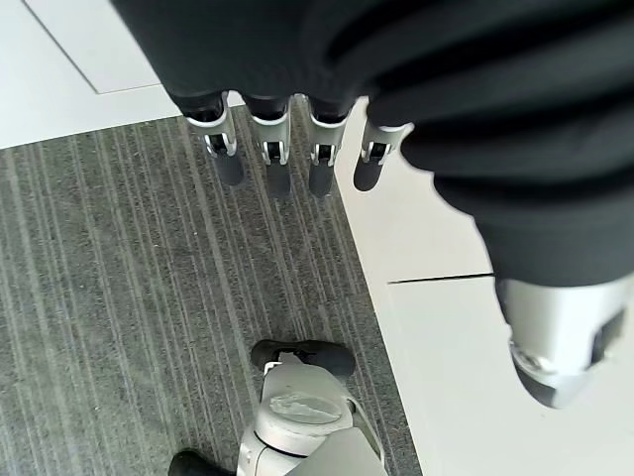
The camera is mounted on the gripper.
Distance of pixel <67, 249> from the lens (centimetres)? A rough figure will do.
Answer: 55 centimetres
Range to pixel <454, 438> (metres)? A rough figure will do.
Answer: 0.48 metres
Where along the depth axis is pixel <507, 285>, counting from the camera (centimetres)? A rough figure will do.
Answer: 9 centimetres
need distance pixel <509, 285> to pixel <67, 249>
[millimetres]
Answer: 686 millimetres
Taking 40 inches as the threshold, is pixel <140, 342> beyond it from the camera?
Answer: no
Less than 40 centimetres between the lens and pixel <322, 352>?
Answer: no
